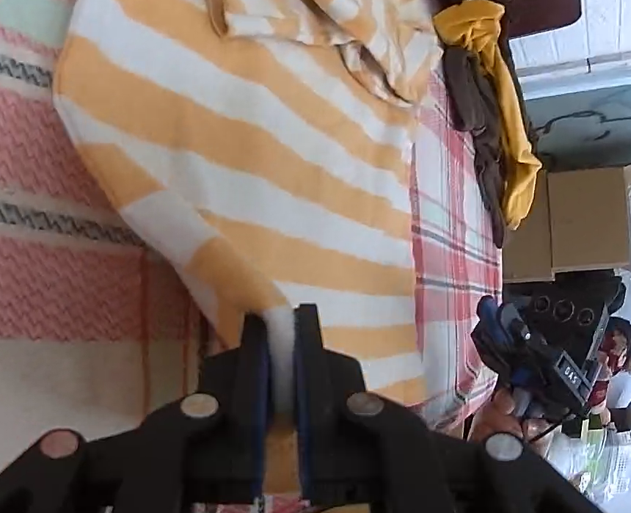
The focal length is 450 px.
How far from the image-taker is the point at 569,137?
1.211m

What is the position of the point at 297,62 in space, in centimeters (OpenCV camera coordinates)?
(-1.0, -11.9, 25.9)

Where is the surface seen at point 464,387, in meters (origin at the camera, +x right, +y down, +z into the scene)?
(0.195, 0.174, 0.553)

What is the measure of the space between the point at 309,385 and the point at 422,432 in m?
0.026

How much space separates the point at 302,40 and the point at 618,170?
4.595 ft

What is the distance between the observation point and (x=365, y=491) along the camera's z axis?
0.072 m

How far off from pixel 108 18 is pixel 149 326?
0.400 feet

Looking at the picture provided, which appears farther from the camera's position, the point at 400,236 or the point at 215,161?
the point at 400,236

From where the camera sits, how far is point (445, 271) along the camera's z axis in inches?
19.75

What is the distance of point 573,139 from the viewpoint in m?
1.212

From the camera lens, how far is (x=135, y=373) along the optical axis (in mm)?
158

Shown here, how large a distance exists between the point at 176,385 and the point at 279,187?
0.385ft

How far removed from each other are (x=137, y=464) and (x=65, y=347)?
3.49 inches

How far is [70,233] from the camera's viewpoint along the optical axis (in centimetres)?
13.7

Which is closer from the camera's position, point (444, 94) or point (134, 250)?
point (134, 250)

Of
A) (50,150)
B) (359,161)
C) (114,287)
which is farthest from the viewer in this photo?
(359,161)

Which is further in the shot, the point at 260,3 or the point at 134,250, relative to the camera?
the point at 260,3

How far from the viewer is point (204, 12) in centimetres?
19.1

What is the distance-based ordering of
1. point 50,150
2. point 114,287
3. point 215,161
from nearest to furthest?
1. point 50,150
2. point 114,287
3. point 215,161

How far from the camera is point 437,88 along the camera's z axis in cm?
51.7

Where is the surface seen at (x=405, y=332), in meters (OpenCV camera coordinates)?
(0.077, 0.065, 0.376)

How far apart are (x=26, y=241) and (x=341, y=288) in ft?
0.650

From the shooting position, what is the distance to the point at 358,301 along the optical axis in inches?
12.03
